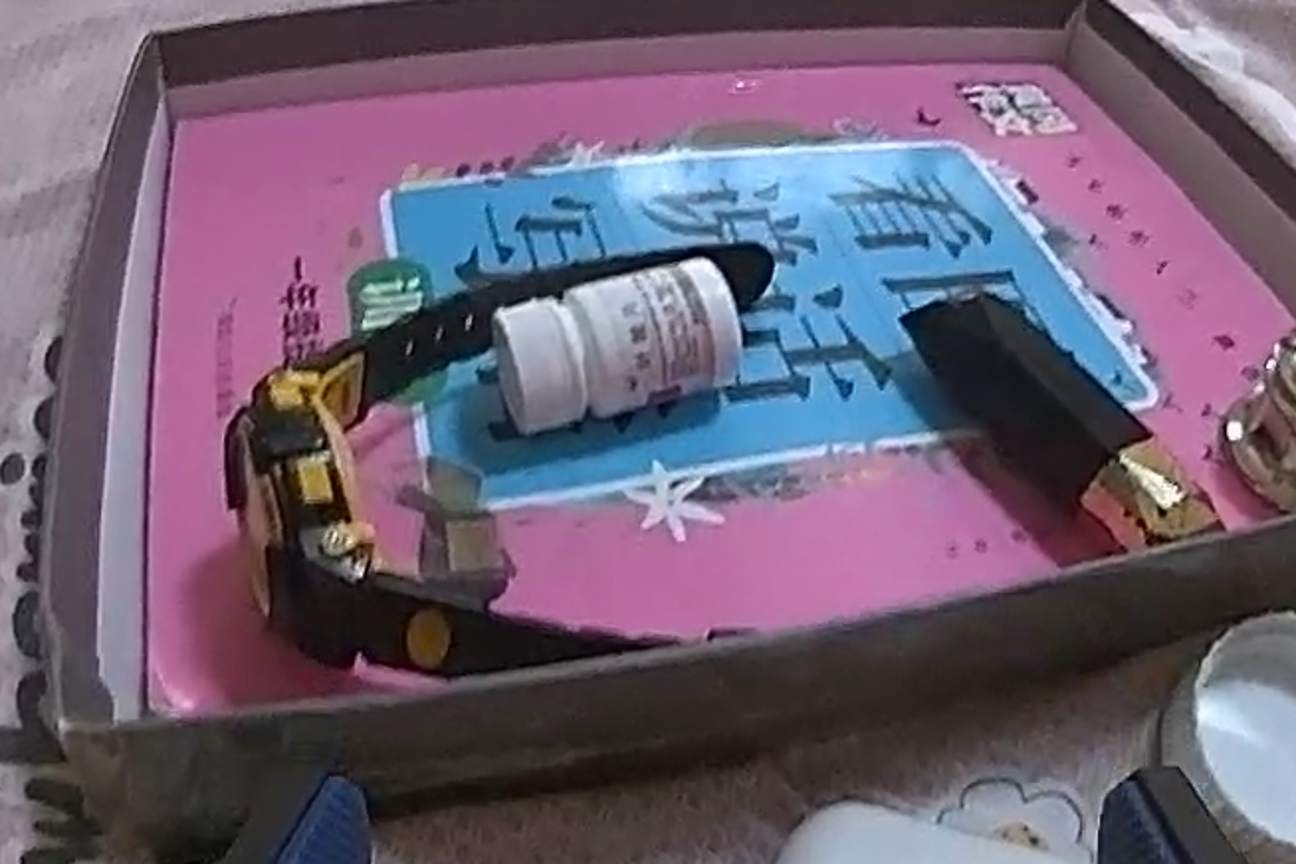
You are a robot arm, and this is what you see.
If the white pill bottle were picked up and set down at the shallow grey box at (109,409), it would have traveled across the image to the left.
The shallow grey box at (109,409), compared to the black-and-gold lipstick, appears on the left side in the image.
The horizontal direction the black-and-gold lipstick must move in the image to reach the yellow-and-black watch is left.
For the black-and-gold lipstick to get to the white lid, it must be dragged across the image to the right.
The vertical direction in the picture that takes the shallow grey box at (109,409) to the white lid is down.
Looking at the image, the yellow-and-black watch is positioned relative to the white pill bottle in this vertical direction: down.
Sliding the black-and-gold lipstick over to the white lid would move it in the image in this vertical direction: down.
